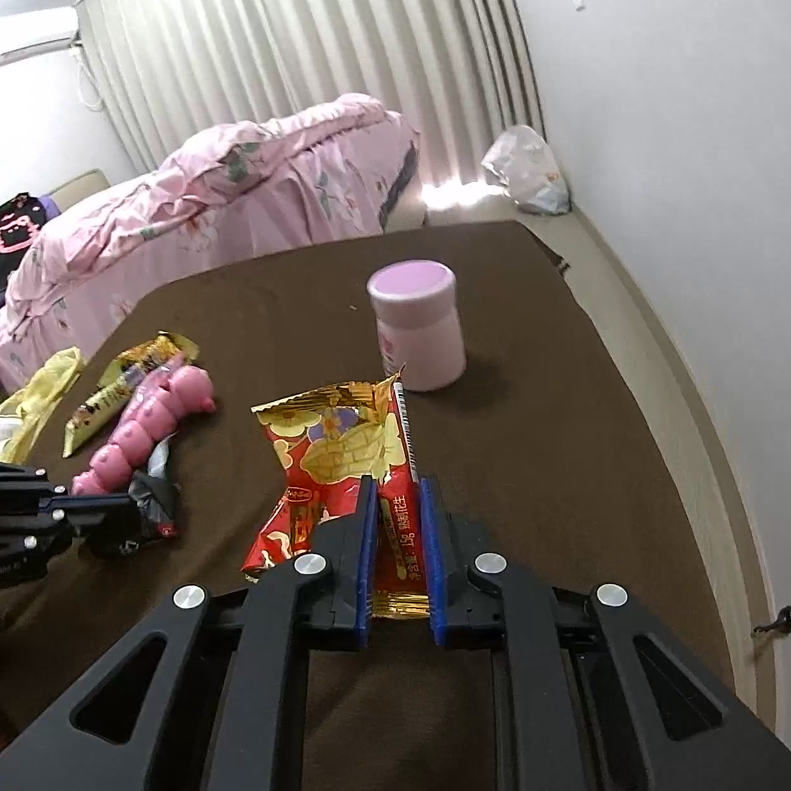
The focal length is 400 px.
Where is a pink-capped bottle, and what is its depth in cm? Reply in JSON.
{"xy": [412, 293], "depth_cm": 20.8}
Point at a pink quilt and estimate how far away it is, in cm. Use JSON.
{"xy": [245, 189], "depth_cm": 53.0}
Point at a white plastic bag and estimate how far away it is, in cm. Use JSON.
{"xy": [518, 158], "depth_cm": 150.7}
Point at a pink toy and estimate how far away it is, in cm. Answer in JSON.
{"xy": [181, 391], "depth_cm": 24.7}
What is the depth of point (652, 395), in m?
0.770
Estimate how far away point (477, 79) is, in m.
1.636
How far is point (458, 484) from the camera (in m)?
0.189
